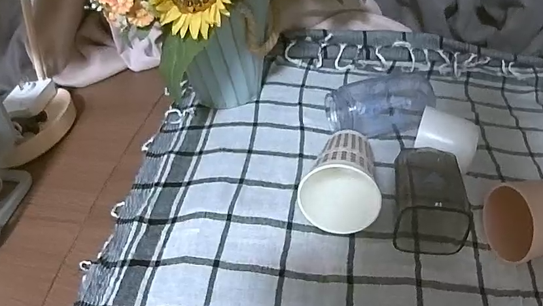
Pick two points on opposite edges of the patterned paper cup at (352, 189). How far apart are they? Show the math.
Actual size ≈ 7.0 cm
Endpoints: (314, 164), (380, 208)
Size in pixels = sqrt((380 - 314)^2 + (208 - 164)^2) = 79 px
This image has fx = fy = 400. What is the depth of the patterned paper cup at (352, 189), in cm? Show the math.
Depth = focal length * actual size / size in pixels = 400 * 7.0 / 79 = 35.4 cm
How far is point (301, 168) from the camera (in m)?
0.45
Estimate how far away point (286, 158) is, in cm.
45.8
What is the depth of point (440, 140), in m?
0.39
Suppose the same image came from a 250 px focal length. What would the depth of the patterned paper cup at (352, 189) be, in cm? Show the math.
Depth = focal length * actual size / size in pixels = 250 * 7.0 / 79 = 22.2 cm
